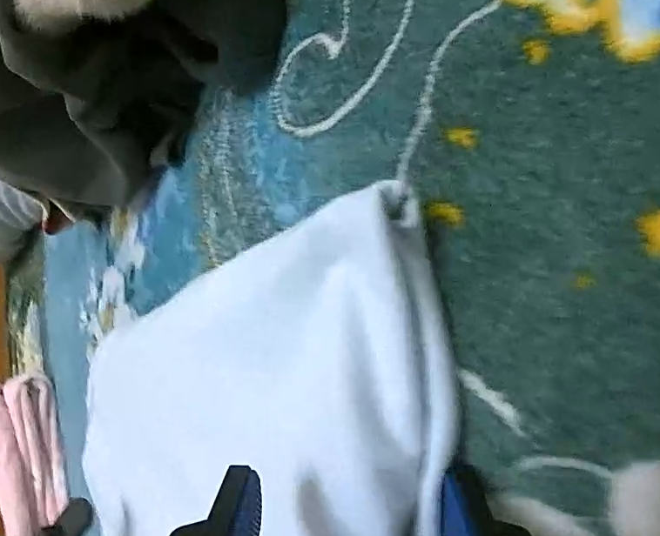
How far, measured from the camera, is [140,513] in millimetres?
224

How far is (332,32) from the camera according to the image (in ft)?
0.552

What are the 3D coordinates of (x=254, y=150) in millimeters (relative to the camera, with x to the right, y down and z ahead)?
(-29, -46, 204)

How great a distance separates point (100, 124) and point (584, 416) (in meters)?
0.245

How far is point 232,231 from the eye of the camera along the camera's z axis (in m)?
0.214

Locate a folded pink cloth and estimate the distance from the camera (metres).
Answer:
(24, 450), 0.535 metres

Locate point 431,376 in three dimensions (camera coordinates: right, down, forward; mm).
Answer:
(23, 25, 120)

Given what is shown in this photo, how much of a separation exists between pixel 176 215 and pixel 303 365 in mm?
151

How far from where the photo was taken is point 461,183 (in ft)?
0.403

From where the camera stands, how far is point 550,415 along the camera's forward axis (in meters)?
0.100

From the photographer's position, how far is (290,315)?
15.1cm

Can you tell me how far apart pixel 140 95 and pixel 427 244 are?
0.588 feet

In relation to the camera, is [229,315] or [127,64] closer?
[229,315]

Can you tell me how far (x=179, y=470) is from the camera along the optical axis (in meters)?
0.198

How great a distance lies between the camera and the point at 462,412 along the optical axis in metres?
0.118

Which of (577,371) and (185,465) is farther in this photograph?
(185,465)

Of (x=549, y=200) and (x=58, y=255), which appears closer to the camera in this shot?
(x=549, y=200)

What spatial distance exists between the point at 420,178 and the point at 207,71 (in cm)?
11.9
